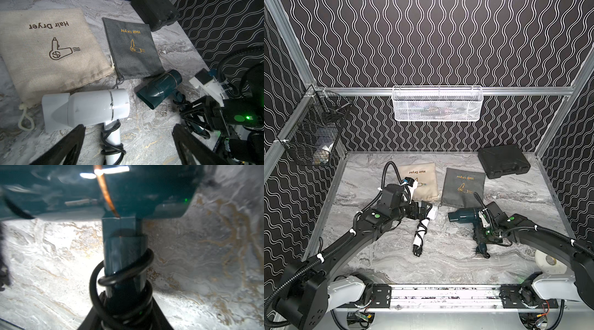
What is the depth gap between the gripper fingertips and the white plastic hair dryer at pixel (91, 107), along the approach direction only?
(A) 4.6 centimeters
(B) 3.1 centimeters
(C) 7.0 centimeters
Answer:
C
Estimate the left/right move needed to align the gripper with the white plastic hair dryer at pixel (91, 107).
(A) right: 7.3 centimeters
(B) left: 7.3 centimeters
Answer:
B
